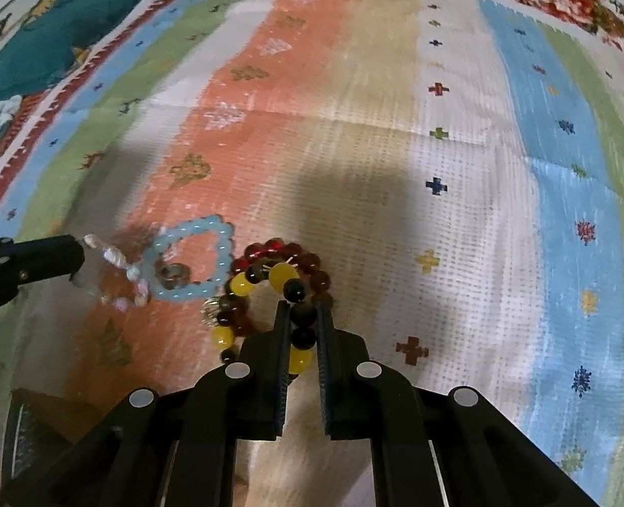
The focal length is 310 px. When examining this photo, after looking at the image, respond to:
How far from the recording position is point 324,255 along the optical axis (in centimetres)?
19.7

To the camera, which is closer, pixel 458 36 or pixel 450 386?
pixel 450 386

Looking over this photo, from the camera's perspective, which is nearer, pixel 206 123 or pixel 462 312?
pixel 462 312

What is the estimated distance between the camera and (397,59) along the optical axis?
275 millimetres

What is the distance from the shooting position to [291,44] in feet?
0.994

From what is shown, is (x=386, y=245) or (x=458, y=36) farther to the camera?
(x=458, y=36)

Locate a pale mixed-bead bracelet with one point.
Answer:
(117, 260)

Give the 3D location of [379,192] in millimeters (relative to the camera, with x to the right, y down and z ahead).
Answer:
(47, -43, 211)

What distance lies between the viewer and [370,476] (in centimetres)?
13.3

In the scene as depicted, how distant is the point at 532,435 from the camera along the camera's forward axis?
130mm

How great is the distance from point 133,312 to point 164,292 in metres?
0.030

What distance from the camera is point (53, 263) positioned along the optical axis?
0.117 metres

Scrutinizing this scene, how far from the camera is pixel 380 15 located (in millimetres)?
320

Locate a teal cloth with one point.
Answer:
(72,8)

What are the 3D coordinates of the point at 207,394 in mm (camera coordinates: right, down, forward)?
(-26, 36, 69)

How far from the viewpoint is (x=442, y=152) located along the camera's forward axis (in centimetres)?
21.8

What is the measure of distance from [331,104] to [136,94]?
0.245 metres

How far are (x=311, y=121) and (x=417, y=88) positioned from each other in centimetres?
11.1

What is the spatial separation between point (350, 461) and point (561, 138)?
32.1 centimetres
